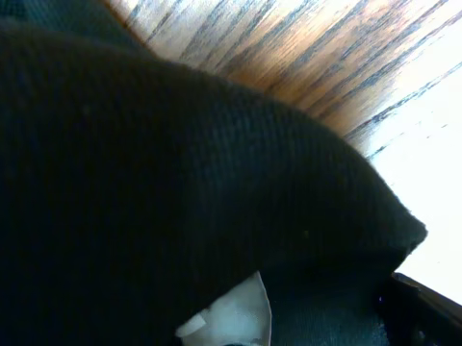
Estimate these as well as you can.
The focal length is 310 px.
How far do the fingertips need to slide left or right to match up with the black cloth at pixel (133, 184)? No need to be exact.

2 cm left

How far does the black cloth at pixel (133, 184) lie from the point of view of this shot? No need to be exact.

6 cm

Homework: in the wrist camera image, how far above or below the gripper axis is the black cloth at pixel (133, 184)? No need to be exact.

5 cm up

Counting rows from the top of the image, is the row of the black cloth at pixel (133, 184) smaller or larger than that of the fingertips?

smaller

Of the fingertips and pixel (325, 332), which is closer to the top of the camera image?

the fingertips

